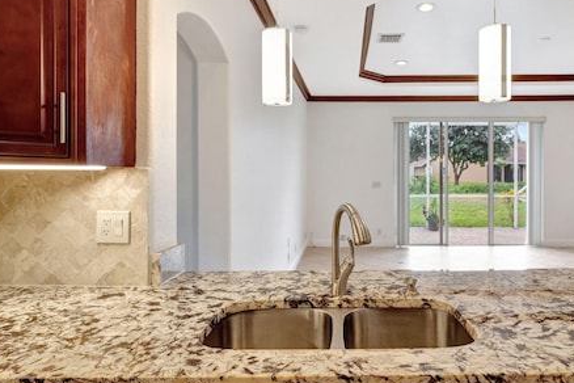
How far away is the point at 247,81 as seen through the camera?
3.02 m

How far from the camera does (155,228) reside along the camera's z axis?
66.2 inches

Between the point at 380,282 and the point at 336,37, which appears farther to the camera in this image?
the point at 336,37

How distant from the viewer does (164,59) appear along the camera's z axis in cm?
171

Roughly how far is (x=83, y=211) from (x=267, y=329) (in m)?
0.81

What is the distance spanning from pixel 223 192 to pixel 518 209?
249 inches

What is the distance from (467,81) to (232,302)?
559cm

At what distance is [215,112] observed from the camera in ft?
8.37

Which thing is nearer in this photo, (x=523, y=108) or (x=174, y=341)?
(x=174, y=341)

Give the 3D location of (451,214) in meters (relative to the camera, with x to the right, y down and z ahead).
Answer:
(2.87, 0.40, 7.12)

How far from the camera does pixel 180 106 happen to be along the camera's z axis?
276 centimetres

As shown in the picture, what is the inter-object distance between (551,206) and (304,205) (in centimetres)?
423

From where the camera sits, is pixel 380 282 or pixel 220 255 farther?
pixel 220 255

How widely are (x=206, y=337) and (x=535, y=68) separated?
5.89 meters

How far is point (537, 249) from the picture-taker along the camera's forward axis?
656 cm

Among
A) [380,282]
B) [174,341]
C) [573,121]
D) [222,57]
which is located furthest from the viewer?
[573,121]

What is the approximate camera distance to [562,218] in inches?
267

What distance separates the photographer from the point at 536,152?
6863 millimetres

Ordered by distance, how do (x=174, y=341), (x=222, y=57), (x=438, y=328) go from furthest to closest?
(x=222, y=57) > (x=438, y=328) > (x=174, y=341)

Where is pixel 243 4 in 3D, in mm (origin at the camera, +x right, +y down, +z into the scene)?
(-284, -1245, 2840)

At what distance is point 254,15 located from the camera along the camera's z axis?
3.19m

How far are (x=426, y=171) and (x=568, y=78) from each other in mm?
2565

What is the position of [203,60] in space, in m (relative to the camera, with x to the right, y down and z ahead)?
(-0.48, -0.76, 2.53)
